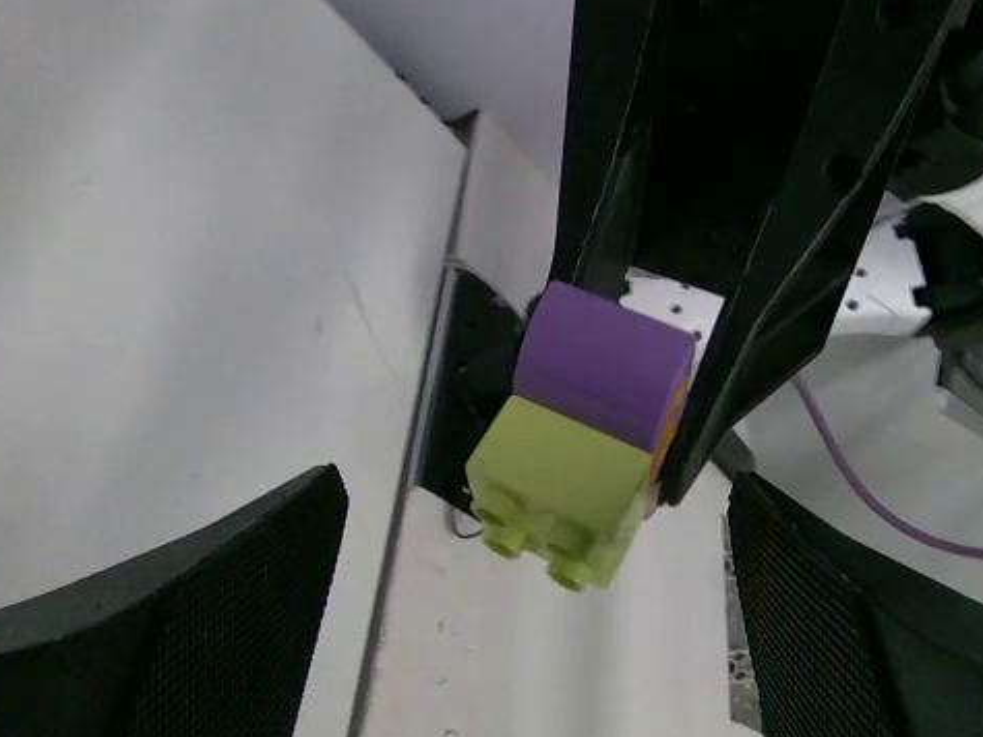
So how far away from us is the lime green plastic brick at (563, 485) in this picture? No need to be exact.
Somewhere near 0.16 m.
